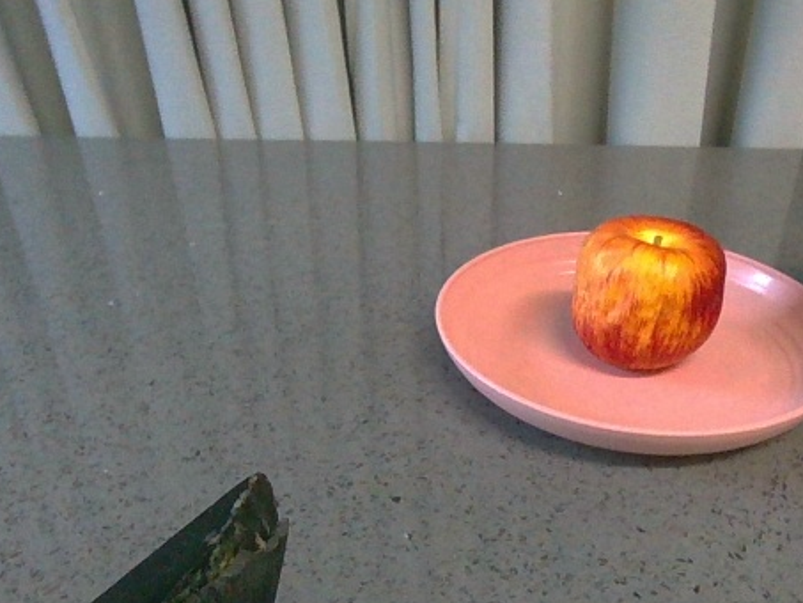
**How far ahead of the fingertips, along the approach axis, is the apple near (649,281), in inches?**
7.5

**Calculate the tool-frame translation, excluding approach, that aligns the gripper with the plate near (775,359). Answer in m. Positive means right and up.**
(0.126, -0.112)

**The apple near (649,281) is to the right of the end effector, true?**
yes

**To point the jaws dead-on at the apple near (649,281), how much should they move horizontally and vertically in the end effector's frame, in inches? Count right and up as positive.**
(2.2, -2.4)

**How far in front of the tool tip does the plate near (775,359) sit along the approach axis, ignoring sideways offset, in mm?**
213

